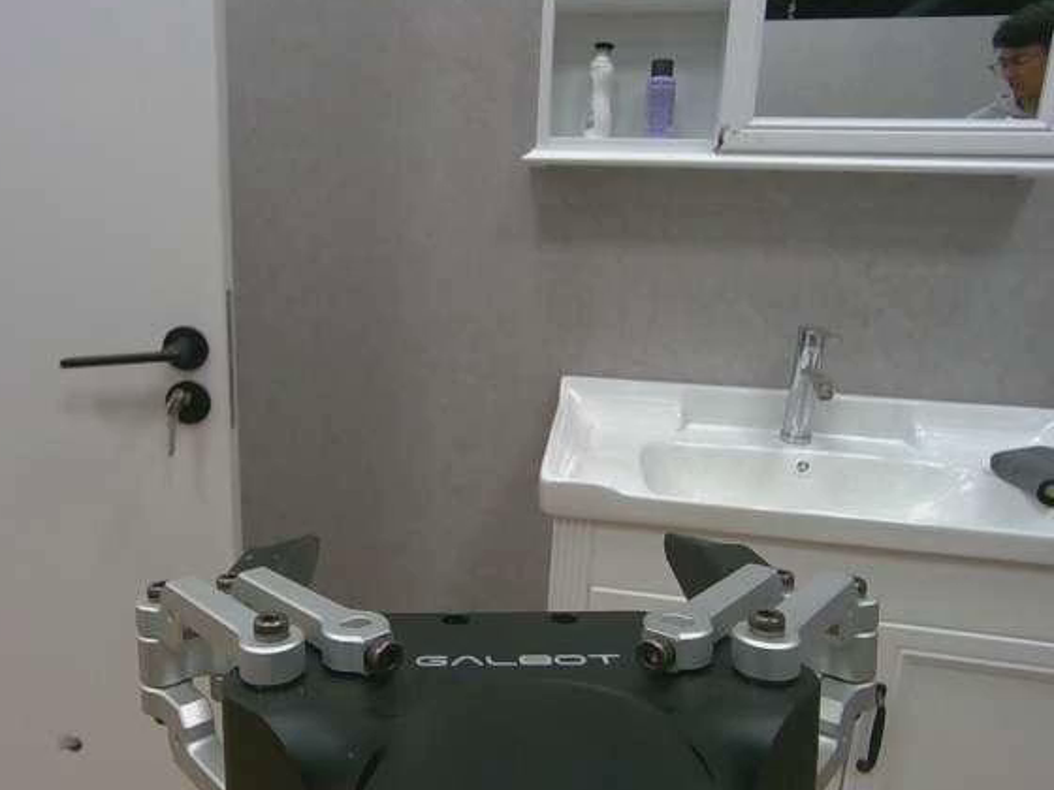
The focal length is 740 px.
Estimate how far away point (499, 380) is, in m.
1.391
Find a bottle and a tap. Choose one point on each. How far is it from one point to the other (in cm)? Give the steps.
Bottle: at (663, 85), depth ~ 115.2 cm
Tap: at (814, 386), depth ~ 118.8 cm
Difference across the image ~ 53.5 cm
Depth difference = 118.8 - 115.2 = 3.6 cm
Distance = sqrt(difference across the image**2 + depth difference**2) = sqrt(53.5**2 + 3.6**2) = 53.6 cm
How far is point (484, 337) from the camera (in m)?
1.379
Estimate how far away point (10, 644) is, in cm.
95.3
